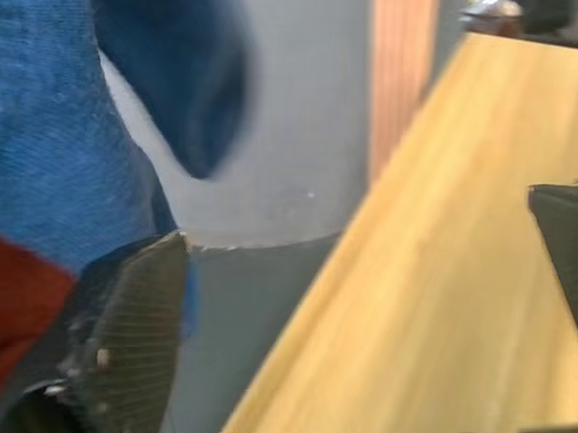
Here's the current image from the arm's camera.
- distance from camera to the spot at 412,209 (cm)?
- 30.1 centimeters.
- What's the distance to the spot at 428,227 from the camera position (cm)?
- 29.0 centimeters.
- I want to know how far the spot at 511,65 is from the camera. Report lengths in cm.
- 40.9 centimeters.
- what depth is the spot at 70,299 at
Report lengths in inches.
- 3.1 inches.
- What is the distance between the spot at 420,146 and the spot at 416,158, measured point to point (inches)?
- 0.5 inches.
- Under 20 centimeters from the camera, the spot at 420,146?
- No.
